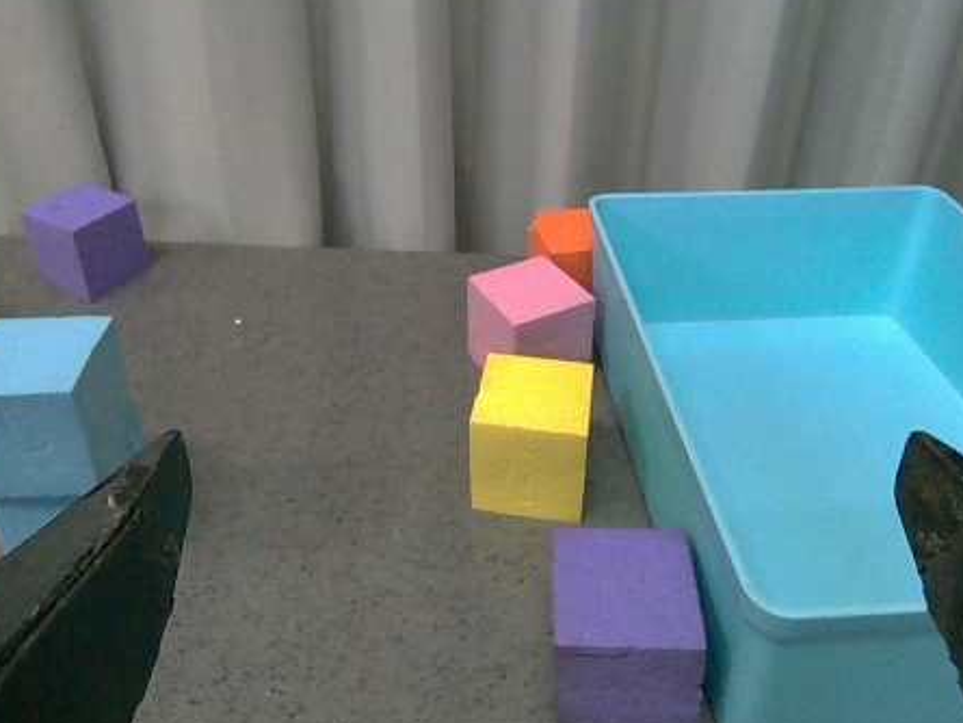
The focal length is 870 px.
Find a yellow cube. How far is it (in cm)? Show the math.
Location: (529, 423)
Opposite edges: (521, 517), (536, 357)
Apparent span = √((536 - 521)² + (517 - 357)²) = 161 px
Physical span ≈ 8.5 cm
Depth = focal length · physical span / apparent span = 870 · 8.5 / 161 = 45.9 cm
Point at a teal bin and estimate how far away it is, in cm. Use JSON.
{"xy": [784, 332], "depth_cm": 60.6}
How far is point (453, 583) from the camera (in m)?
0.424
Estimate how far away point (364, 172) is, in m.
0.698
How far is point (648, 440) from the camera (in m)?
0.441
